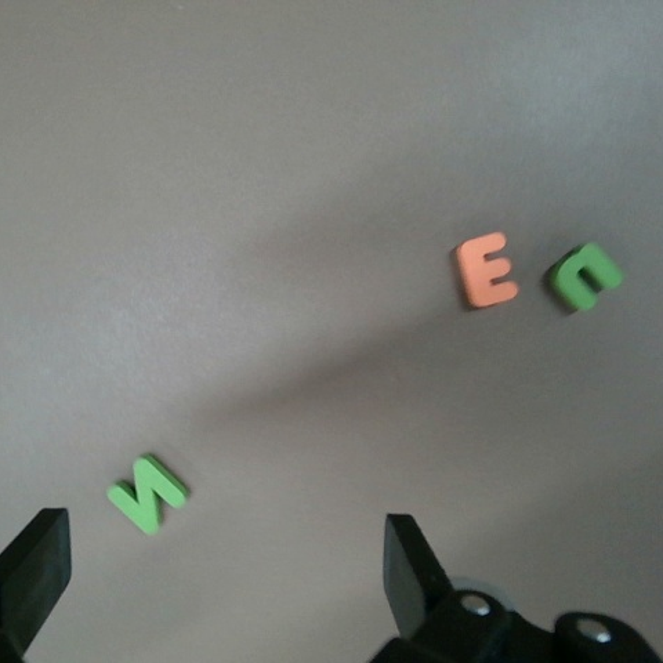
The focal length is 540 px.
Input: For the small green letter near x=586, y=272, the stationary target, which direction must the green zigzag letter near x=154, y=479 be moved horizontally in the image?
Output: Right
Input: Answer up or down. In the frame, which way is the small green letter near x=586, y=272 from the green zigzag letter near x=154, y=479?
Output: Up
